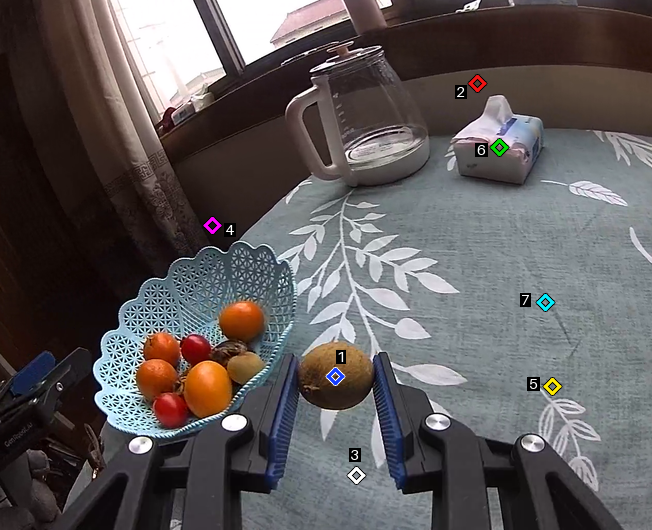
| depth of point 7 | 19.7 cm |
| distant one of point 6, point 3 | point 6 |
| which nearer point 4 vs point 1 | point 1 |
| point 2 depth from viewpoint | 46.9 cm |
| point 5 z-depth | 15.0 cm |
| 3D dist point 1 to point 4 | 107.4 cm |
